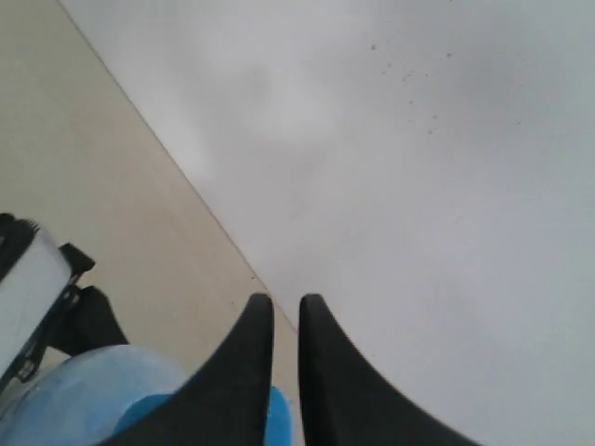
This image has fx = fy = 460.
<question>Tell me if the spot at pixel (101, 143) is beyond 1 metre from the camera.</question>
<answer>no</answer>
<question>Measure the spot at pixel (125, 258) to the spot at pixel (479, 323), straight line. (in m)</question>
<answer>0.329 metres</answer>
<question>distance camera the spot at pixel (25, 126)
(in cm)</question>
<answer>48.9 centimetres</answer>
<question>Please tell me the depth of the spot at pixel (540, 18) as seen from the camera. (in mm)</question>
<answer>302 millimetres</answer>
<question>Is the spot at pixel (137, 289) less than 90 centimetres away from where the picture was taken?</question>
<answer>yes</answer>
